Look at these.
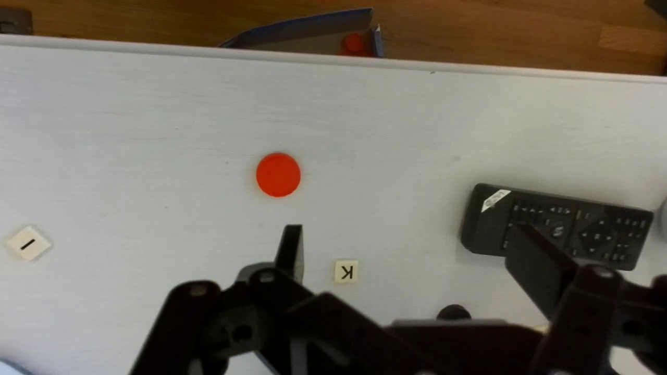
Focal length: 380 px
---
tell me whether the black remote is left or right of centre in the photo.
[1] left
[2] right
2
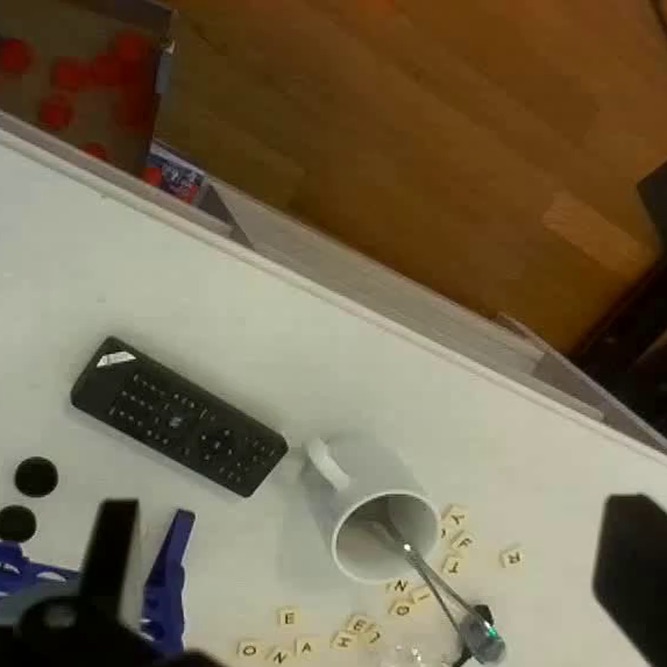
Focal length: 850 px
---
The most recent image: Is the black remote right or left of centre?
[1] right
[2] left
2
